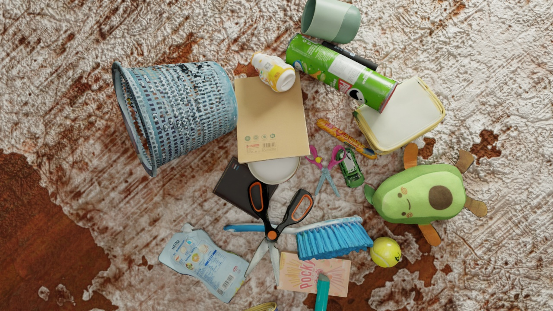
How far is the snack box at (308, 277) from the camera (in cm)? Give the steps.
Opposite edges: (279, 270), (349, 278)
True size: about 15.6 cm
Size in pixels = sqrt((349 - 279)^2 + (278 - 270)^2) = 70 px
Focal length: about 400 px
Distance from the camera = focal length * true size / size in pixels = 400 * 15.6 / 70 = 89.1 cm
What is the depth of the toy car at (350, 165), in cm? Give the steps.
Opposite edges: (340, 149), (355, 187)
True size: about 8.9 cm
Size in pixels = sqrt((355 - 340)^2 + (187 - 149)^2) = 41 px
Distance from the camera = focal length * true size / size in pixels = 400 * 8.9 / 41 = 86.8 cm
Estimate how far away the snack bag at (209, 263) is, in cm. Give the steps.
Opposite edges: (170, 238), (242, 284)
True size: about 19.1 cm
Size in pixels = sqrt((242 - 170)^2 + (284 - 238)^2) = 85 px
Distance from the camera = focal length * true size / size in pixels = 400 * 19.1 / 85 = 89.9 cm
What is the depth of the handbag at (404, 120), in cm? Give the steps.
Opposite edges: (364, 136), (435, 95)
True size: about 17.8 cm
Size in pixels = sqrt((435 - 364)^2 + (136 - 95)^2) = 82 px
Distance from the camera = focal length * true size / size in pixels = 400 * 17.8 / 82 = 86.8 cm
